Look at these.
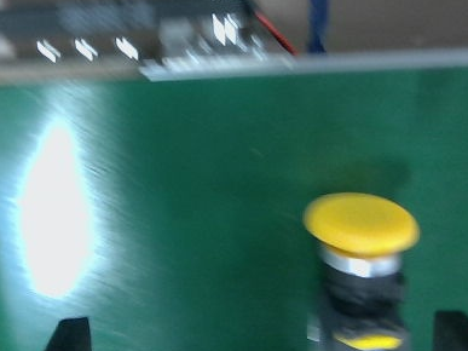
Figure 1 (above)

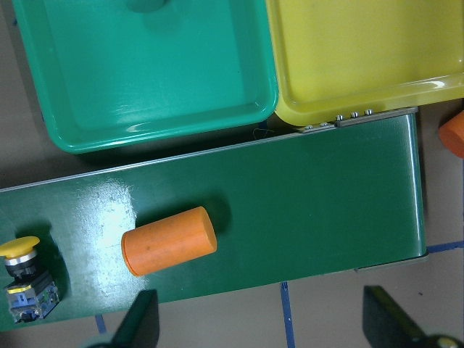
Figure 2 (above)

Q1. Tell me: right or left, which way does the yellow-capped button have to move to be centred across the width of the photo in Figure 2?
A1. right

